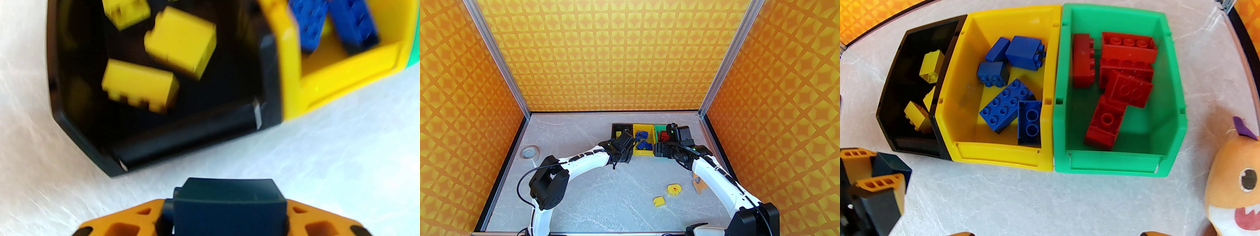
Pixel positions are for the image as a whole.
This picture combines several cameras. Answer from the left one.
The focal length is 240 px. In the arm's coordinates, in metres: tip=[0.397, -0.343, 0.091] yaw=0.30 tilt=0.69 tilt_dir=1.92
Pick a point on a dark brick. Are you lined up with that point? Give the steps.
Dark brick: pixel (230, 213)
Spot straight below the gripper: (203, 199)
Offset right in the image ≈ 0.009 m
Offset up in the image ≈ -0.001 m
Image right, in the arm's axes = (cos(yaw), sin(yaw)) = (cos(0.30), sin(0.30)) = (0.955, 0.296)
Image up, in the arm's axes = (-sin(yaw), cos(yaw)) = (-0.296, 0.955)
Move = offset right × image right + offset up × image up = 0.009 × (0.955, 0.296) + (-0.001) × (-0.296, 0.955) = (0.009, 0.002) m
New position = tip + move = (0.397, -0.343) + (0.009, 0.002) = (0.406, -0.341) m
Distance to move = √(0.009² + 0.002²) = 0.009 m
Lined up (within 0.02 m)? 0.009 < 0.02, so yes
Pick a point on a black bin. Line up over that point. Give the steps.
Black bin: pixel (188, 137)
Spot straight below the gripper: (203, 199)
Offset right in the image ≈ -0.011 m
Offset up in the image ≈ 0.026 m
Image right, in the arm's axes = (cos(yaw), sin(yaw)) = (cos(0.30), sin(0.30)) = (0.955, 0.296)
Image up, in the arm's axes = (-sin(yaw), cos(yaw)) = (-0.296, 0.955)
Move = offset right × image right + offset up × image up = -0.011 × (0.955, 0.296) + 0.026 × (-0.296, 0.955) = (-0.018, 0.022) m
New position = tip + move = (0.397, -0.343) + (-0.018, 0.022) = (0.379, -0.321) m
Distance to move = √((-0.018)² + 0.022²) = 0.028 m
Lined up already (within 0.02 m)? 0.028 ≥ 0.02, so no
